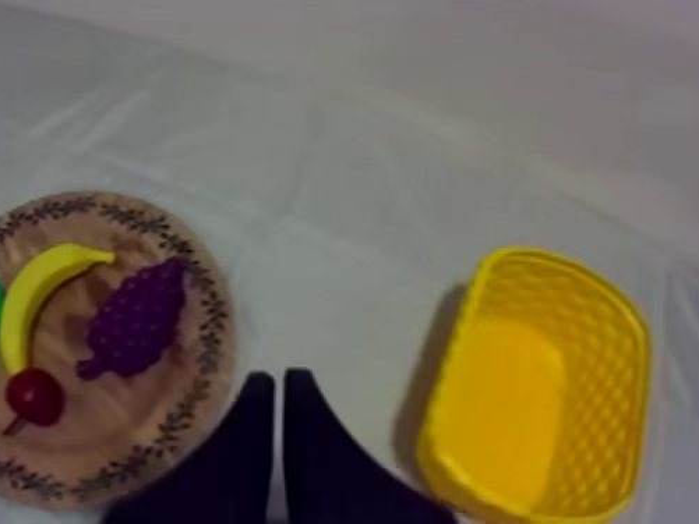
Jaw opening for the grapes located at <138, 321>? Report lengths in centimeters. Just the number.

6.6

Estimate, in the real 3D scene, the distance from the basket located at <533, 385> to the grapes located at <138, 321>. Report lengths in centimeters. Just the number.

35.7

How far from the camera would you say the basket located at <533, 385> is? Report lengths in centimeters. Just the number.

46.8

